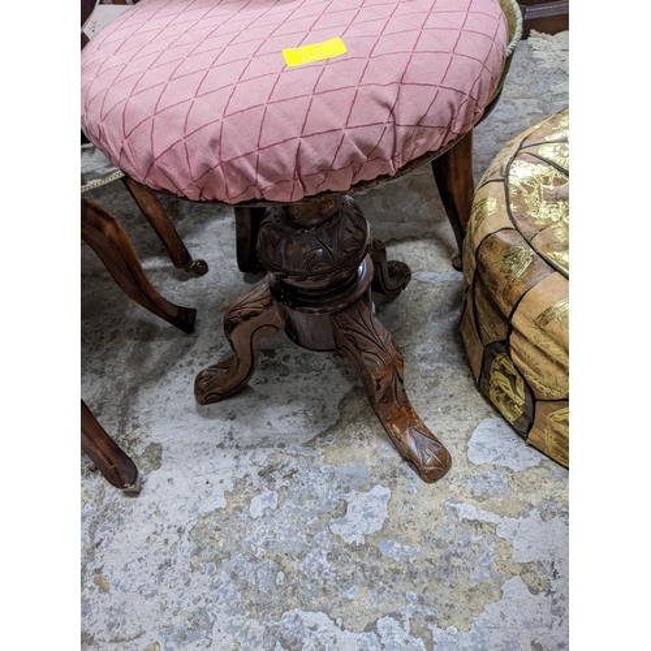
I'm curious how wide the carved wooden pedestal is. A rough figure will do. 33 centimeters.
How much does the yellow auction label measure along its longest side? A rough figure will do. 5 centimeters.
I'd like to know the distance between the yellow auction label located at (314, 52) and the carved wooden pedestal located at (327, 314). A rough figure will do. 31 centimeters.
